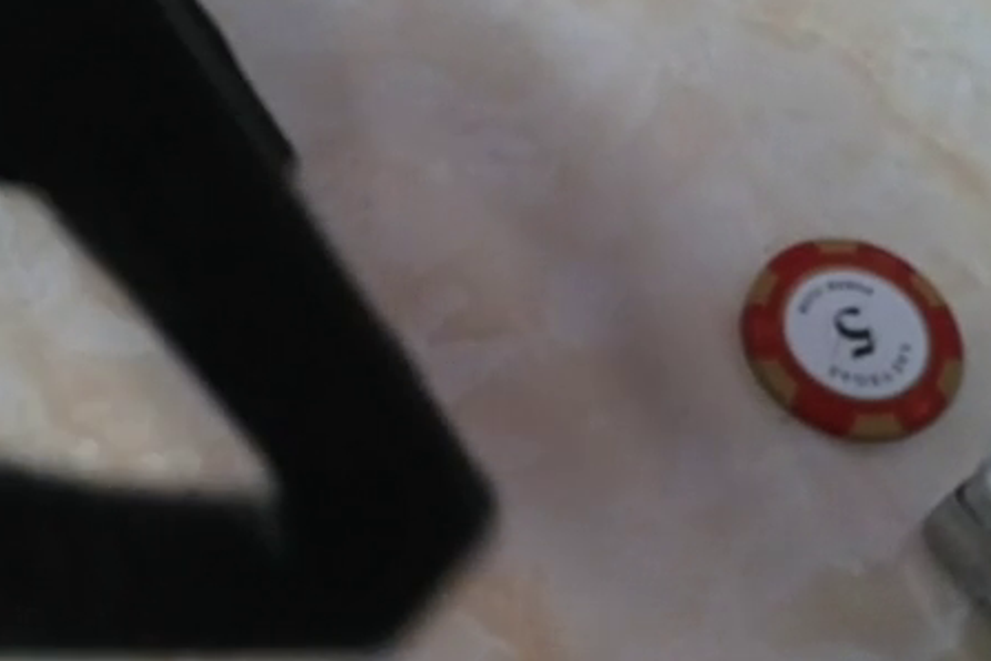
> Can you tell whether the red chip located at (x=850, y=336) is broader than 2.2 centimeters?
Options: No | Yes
Yes
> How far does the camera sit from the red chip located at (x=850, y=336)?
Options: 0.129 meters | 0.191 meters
0.191 meters
